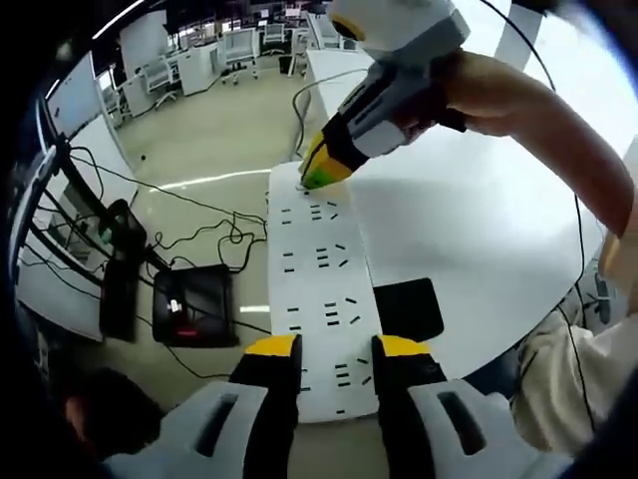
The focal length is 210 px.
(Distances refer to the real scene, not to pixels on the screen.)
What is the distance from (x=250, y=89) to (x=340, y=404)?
9.896 feet

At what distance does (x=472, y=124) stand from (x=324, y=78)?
435 mm

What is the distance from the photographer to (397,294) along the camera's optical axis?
15.4cm

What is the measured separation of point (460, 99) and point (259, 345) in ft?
0.583

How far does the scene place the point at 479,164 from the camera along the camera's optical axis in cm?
29.3

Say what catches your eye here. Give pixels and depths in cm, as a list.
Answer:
- white worktop (478, 230): 20.9 cm
- red light (187, 333): 66.5 cm

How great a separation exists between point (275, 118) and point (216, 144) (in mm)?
590

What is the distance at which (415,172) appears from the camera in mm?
242

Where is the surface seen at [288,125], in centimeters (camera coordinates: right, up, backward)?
(-37.8, 96.9, -157.4)

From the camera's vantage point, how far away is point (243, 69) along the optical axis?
8.488 feet

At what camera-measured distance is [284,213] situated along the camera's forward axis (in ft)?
0.566

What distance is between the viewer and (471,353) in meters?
0.135

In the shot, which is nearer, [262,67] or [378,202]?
[378,202]

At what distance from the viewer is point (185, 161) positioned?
1265 mm

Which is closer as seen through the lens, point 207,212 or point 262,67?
point 207,212

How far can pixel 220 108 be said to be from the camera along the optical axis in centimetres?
175.1

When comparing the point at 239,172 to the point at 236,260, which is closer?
the point at 236,260

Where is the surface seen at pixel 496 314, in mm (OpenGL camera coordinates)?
(169, -78, -156)
